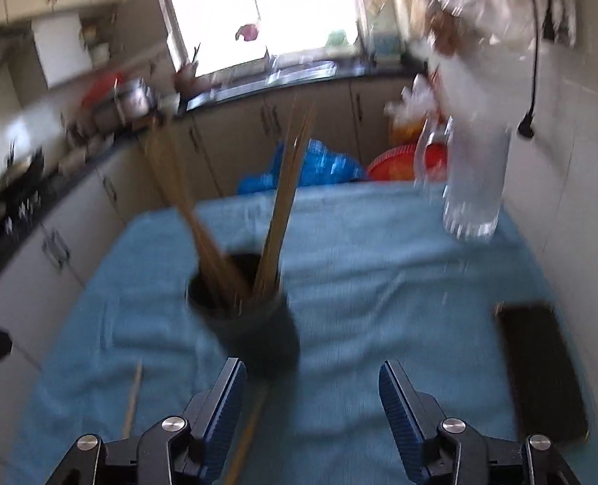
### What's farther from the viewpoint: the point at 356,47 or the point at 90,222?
The point at 356,47

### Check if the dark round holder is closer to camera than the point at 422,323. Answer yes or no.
Yes

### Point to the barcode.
No barcode visible

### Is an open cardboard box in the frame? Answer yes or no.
No

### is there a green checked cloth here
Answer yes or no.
No

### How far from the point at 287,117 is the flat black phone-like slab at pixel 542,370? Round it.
~134 centimeters

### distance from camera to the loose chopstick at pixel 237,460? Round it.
~21 centimeters

